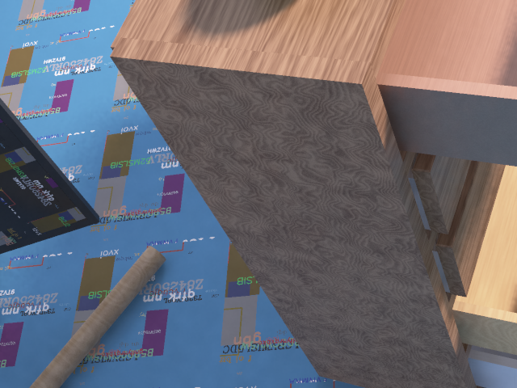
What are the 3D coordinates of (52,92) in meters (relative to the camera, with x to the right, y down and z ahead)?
(-0.273, -0.134, 1.290)

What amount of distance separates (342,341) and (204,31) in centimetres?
37.8

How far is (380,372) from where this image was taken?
0.88 meters

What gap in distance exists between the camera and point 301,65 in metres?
0.52

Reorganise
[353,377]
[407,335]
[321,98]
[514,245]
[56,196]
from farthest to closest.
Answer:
[56,196] > [353,377] > [514,245] > [407,335] > [321,98]

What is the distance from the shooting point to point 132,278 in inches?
41.61

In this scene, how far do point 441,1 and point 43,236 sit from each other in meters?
0.56

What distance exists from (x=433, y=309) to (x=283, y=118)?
23.3 centimetres

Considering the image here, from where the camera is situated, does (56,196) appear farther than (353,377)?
Yes

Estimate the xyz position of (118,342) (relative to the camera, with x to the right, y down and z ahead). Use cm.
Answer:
(-15.1, 16.0, 104.8)

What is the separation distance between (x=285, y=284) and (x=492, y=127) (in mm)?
290

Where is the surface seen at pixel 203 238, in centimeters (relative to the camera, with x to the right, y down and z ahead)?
(-6.2, 4.9, 108.8)

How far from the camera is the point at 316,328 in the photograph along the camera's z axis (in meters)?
0.84

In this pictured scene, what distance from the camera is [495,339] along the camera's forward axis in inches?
30.78

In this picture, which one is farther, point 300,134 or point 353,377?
point 353,377

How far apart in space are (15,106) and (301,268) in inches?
27.01

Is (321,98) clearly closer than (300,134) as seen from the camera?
Yes

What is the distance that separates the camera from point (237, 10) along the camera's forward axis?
0.56m

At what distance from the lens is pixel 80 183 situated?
118.8 cm

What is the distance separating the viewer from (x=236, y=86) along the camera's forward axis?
1.789 feet

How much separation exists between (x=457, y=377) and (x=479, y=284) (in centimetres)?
8.1

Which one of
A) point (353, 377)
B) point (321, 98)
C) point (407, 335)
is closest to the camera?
point (321, 98)

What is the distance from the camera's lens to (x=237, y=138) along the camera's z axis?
0.60m
